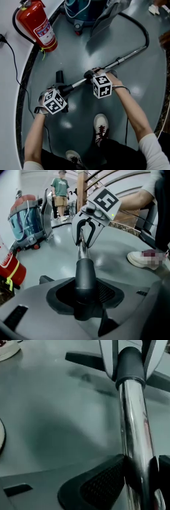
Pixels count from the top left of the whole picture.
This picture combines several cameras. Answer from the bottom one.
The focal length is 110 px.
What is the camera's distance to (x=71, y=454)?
21.6cm

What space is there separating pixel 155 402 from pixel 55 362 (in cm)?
32.7

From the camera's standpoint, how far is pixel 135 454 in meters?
0.095

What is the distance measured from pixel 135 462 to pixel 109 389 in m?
0.203

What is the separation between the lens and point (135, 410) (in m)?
0.101

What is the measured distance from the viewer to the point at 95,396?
25.8 cm

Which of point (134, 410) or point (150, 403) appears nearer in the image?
point (134, 410)

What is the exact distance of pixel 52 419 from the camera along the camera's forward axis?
0.840 ft

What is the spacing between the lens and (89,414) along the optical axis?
242mm

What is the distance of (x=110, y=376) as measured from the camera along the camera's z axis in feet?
0.513

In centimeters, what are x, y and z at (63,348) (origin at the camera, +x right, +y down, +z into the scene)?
(-10.2, -27.0, 38.1)

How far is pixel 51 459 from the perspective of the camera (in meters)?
0.222

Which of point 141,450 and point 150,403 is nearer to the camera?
point 141,450

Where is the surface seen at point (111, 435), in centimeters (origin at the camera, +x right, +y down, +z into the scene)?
(4.8, 2.2, 21.2)

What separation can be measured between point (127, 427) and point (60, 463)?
0.505 ft

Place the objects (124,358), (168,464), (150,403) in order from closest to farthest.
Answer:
1. (168,464)
2. (124,358)
3. (150,403)

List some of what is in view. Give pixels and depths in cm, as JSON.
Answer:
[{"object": "chrome wand", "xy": [135, 432], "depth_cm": 9.8}]

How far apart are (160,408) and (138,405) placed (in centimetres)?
15.5
